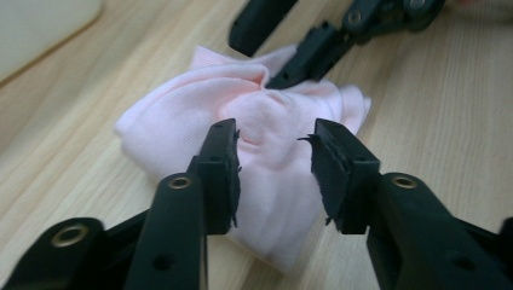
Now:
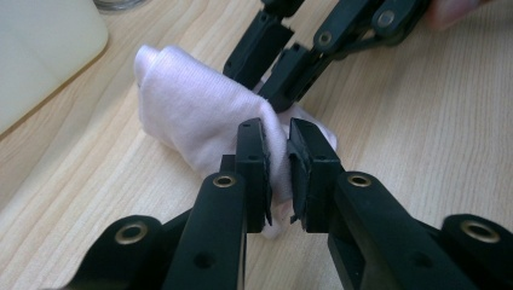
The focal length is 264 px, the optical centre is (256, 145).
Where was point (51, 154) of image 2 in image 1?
[35, 124]
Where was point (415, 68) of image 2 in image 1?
[417, 62]
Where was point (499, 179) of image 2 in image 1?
[494, 171]
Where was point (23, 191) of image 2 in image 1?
[1, 163]
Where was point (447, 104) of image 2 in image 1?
[446, 98]
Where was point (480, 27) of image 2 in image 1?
[476, 29]
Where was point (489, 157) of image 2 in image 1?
[485, 150]
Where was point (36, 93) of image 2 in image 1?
[18, 56]
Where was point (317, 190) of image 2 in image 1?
moved
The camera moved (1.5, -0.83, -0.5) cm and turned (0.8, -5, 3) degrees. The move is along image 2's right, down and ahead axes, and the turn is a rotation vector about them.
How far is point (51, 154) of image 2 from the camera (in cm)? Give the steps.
Match in image 1: (35, 124)
Lens distortion: small
Without the rotation = (35, 124) rotated by (-0.8, 5, -3) degrees = (71, 139)
Disparity in x = 71 − 51 = 20 px
Pixels from centre = 71 − 256 = -185 px
Depth = (focal length × move right − pixels from centre × move ahead) / disparity = (264 × 1.5 − (-185) × (-0.5)) / 20 = (396 − 92.5) / 20 = 303.5 / 20 = 15.2 cm
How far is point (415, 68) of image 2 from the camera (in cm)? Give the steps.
Match in image 1: (417, 62)
Lens distortion: small
Without the rotation = (417, 62) rotated by (-0.8, 5, -3) degrees = (445, 52)
Disparity in x = 445 − 415 = 30 px
Pixels from centre = 445 − 256 = 189 px
Depth = (focal length × move right − pixels from centre × move ahead) / disparity = (264 × 1.5 − 189 × (-0.5)) / 30 = (396 − (-94.5)) / 30 = 490.5 / 30 = 16.4 cm
